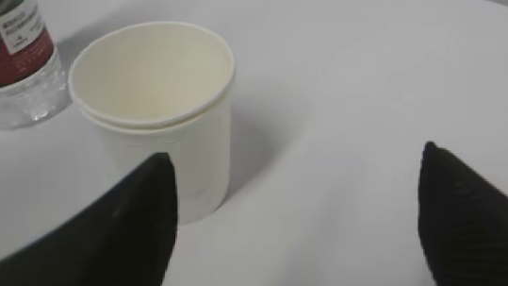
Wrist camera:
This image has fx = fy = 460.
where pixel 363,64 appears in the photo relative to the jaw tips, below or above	Above.
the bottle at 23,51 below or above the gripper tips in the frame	Above.
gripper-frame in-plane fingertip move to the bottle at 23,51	15.6 centimeters to the left and 2.2 centimeters down.
